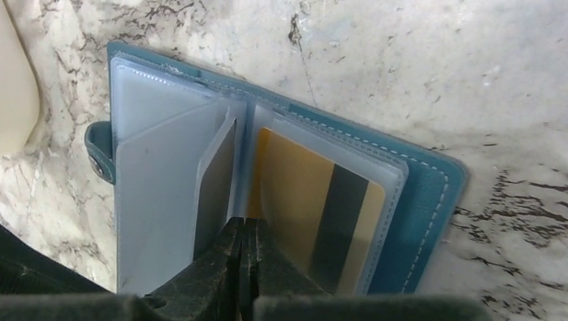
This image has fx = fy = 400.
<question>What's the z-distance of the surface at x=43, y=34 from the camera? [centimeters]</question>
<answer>24.7</answer>
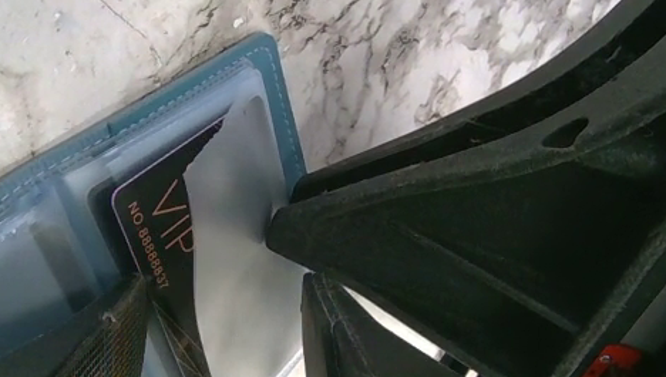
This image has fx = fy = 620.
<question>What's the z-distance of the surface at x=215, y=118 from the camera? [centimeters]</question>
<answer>15.7</answer>
